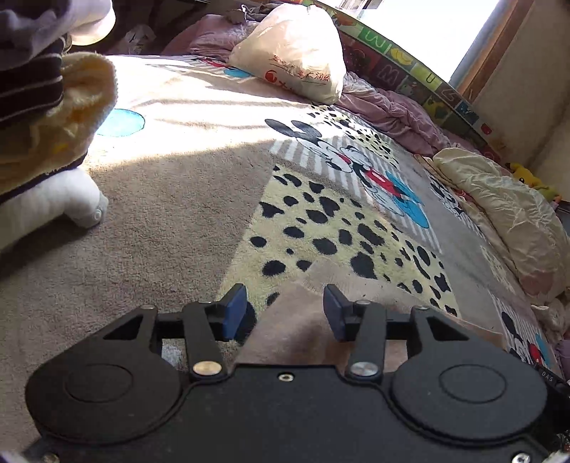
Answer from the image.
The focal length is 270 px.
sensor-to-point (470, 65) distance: 42.8 inches.
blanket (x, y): (200, 106)
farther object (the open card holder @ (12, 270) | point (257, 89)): No open card holder in this image.
